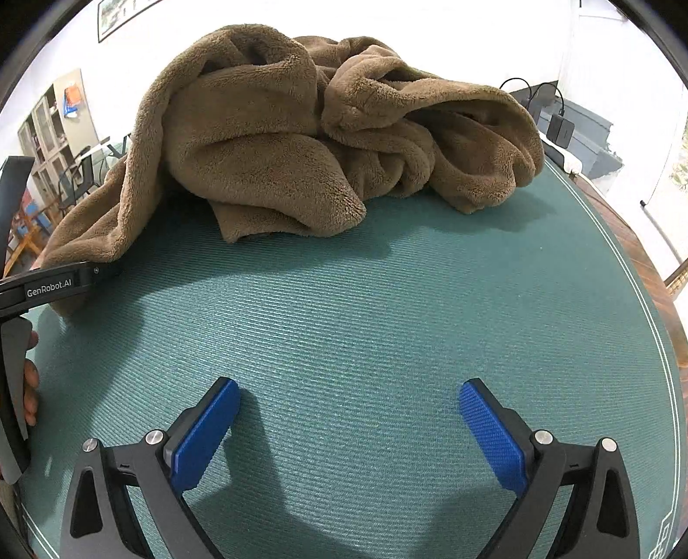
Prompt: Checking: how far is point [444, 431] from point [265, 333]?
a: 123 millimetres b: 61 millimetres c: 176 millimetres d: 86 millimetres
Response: d

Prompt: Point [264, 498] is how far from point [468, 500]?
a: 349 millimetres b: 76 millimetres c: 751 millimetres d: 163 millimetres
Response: b

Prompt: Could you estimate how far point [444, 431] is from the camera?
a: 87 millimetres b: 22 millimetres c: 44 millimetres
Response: a

